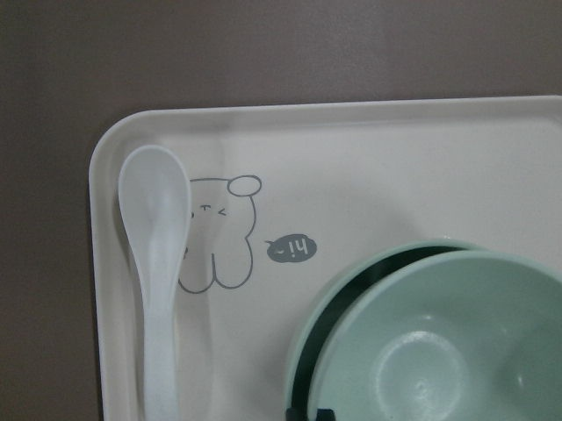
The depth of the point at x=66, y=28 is 8.9 in.
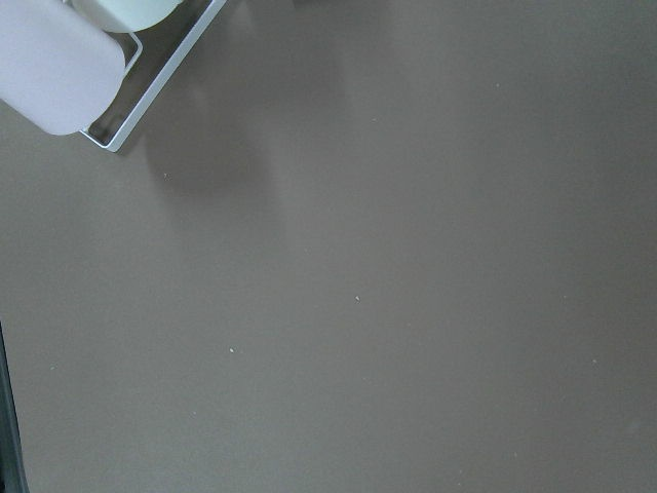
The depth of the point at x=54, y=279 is 15.7 in.
